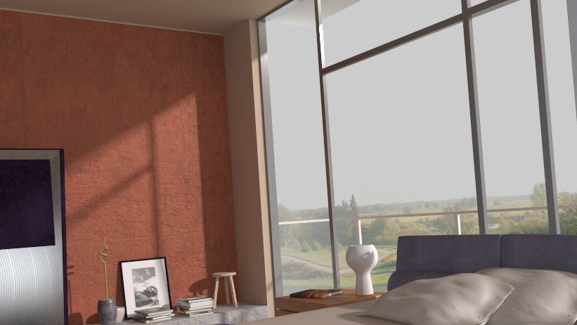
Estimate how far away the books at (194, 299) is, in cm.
597.6
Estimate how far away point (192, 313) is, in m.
5.96
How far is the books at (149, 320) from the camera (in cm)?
575.3
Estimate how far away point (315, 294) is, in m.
4.41
